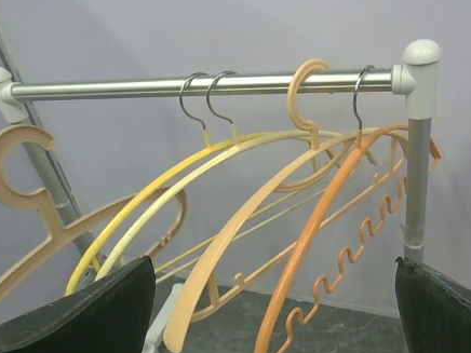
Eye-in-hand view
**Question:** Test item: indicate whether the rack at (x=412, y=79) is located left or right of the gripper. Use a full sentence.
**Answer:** With respect to the fingers, the rack at (x=412, y=79) is located on the right.

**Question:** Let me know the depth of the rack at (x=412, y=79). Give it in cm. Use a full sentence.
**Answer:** The distance between the lens and the rack at (x=412, y=79) is 34.9 centimeters.

